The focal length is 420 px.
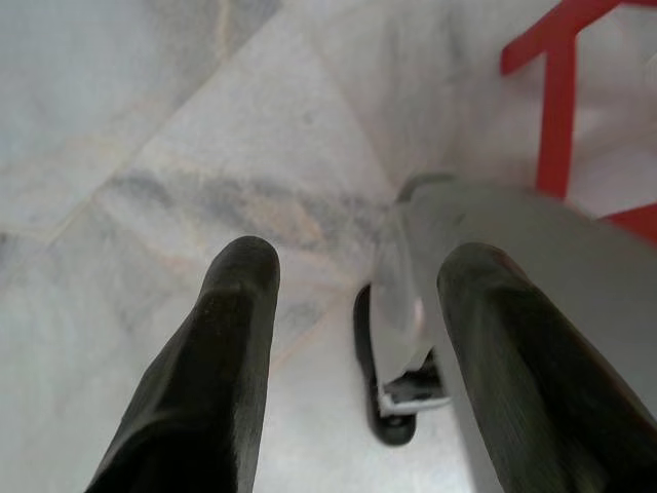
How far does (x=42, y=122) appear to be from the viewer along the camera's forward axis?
0.561 m

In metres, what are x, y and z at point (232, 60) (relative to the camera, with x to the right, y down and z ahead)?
(-0.134, -0.251, 0.563)

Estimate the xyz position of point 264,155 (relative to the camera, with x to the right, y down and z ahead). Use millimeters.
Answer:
(-91, -121, 562)

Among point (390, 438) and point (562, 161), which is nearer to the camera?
point (562, 161)

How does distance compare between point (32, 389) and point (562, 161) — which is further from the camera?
point (32, 389)

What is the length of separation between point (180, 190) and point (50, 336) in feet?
0.862

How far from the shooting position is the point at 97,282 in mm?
560

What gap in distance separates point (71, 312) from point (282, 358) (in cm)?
29.2

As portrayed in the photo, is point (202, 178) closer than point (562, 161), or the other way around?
point (562, 161)

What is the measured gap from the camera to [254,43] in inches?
22.17

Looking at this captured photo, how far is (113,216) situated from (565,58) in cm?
57.5

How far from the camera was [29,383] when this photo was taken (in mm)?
558

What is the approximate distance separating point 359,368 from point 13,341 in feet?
1.529

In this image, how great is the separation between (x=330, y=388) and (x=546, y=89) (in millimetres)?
444

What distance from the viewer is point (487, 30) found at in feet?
1.865

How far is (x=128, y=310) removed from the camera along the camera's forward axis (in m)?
0.560

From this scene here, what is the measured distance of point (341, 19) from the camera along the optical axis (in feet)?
1.856

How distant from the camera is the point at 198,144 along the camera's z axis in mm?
562

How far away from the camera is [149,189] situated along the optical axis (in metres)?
0.562

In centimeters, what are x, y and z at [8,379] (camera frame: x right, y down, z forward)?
(-43.4, 17.9, 55.8)

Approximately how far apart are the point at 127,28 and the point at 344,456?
0.646m
